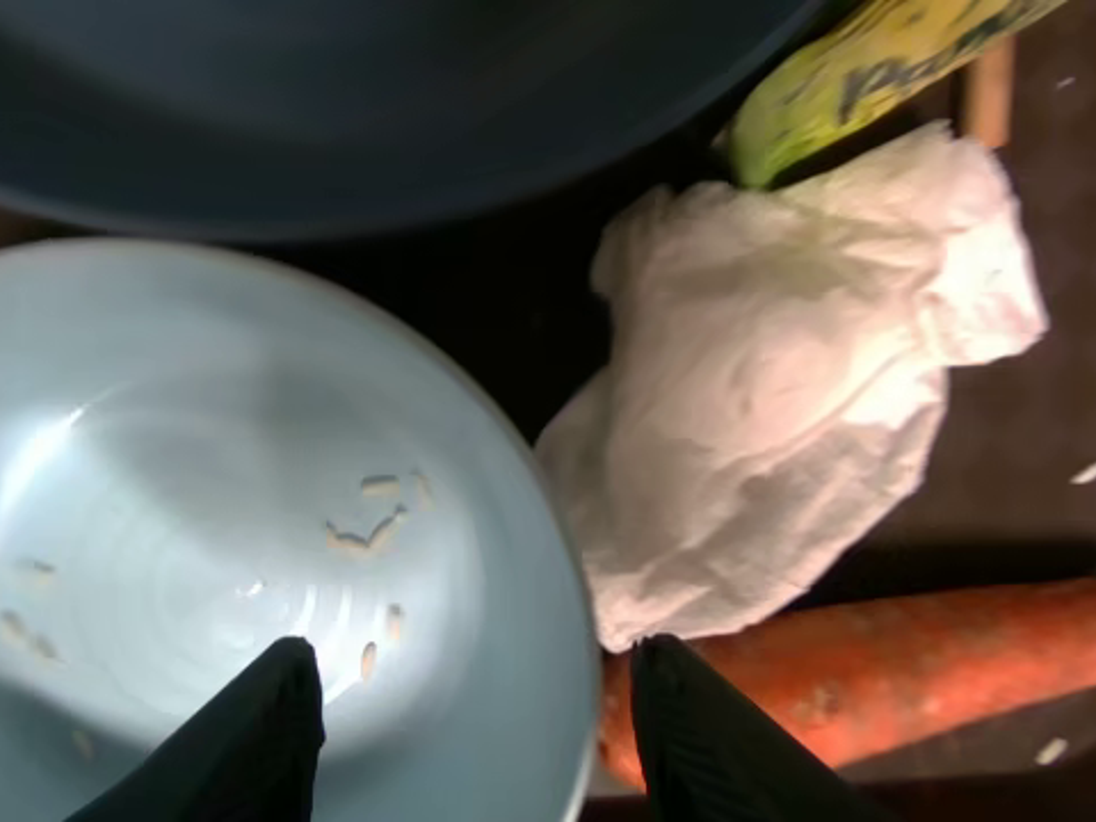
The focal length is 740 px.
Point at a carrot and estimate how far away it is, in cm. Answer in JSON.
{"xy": [871, 674], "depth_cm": 14.1}
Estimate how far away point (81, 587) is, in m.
0.137
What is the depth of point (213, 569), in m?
0.139
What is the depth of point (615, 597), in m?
0.135
